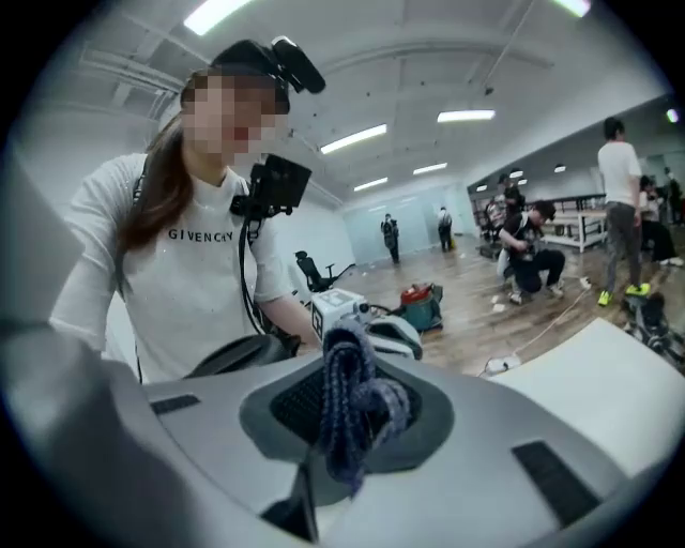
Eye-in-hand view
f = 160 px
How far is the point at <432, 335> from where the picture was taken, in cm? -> 144.6cm.
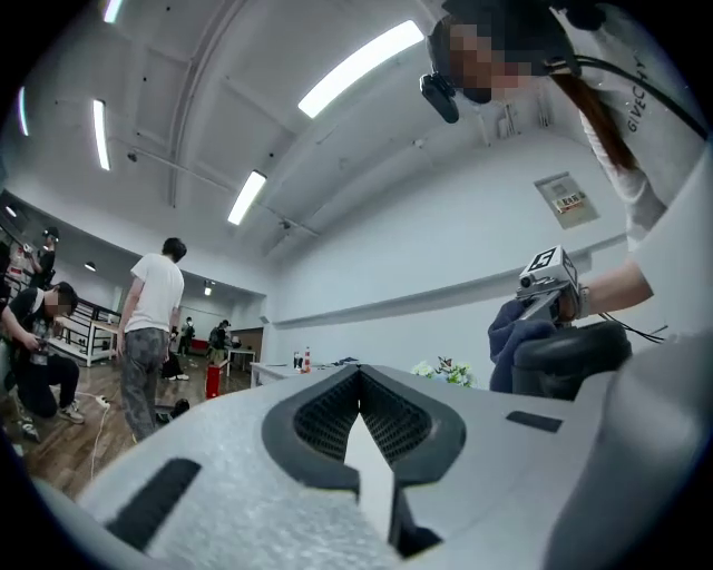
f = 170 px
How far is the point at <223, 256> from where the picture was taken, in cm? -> 317.4cm.
